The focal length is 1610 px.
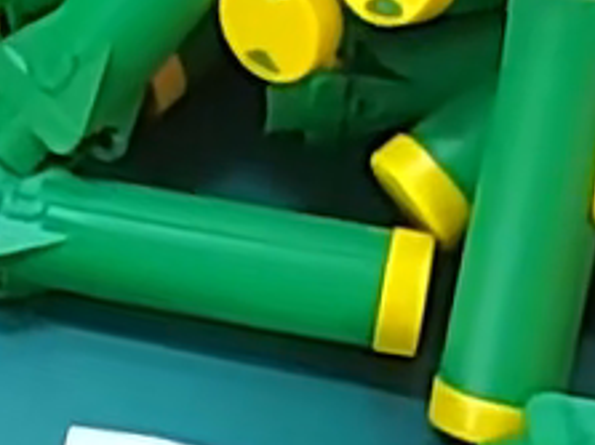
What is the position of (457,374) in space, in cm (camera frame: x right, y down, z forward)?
(2.4, 2.2, 24.4)

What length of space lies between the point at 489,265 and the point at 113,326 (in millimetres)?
69

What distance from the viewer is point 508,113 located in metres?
0.238

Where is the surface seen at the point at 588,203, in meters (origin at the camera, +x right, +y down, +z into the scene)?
(0.042, -0.003, 0.237)

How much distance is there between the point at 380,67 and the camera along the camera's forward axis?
0.266m

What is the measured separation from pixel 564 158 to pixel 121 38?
2.74 inches

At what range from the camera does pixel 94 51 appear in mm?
249

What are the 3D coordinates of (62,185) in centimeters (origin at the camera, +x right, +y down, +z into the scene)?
(-3.7, -0.6, 25.4)

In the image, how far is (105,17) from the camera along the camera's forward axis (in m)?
0.249

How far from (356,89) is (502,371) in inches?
2.13

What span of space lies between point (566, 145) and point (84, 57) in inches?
2.94

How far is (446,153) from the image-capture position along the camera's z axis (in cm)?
25.2

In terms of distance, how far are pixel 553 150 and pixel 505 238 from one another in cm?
1.5

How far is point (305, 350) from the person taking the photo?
278 mm

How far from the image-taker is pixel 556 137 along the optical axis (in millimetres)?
236

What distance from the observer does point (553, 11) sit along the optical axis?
9.15 inches

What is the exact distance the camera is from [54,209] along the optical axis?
251 mm
